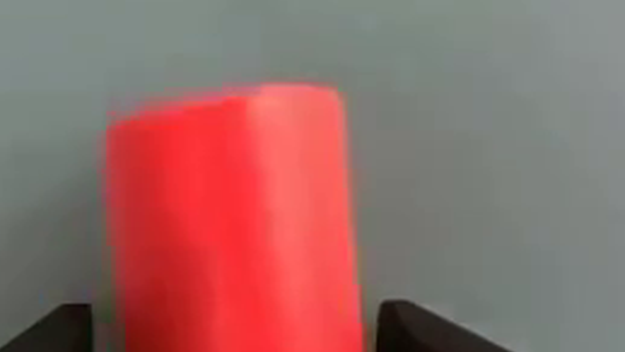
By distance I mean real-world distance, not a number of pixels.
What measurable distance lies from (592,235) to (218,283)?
67 millimetres

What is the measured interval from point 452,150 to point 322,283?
4.4 centimetres

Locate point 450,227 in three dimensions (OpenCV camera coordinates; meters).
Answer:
(0.020, 0.008, 0.126)

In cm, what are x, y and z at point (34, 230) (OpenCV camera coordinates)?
(-4.3, 0.8, 11.6)

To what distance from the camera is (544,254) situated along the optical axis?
12.7 cm

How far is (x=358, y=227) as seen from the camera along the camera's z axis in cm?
12.4

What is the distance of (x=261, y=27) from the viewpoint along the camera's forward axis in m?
0.125

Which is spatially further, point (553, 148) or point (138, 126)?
point (553, 148)

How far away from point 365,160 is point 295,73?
1.7 cm

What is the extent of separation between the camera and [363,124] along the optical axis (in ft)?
0.412

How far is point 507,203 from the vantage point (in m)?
0.127

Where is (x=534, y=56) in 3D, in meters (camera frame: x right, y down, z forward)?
(0.034, -0.018, 0.130)

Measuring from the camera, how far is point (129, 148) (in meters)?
0.091

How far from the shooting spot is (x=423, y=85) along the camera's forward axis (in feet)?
0.418

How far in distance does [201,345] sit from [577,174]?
7.0cm

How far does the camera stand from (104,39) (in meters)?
0.121

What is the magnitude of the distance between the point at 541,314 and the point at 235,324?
58 mm

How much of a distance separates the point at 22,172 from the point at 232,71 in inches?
1.44

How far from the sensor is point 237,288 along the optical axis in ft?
0.287
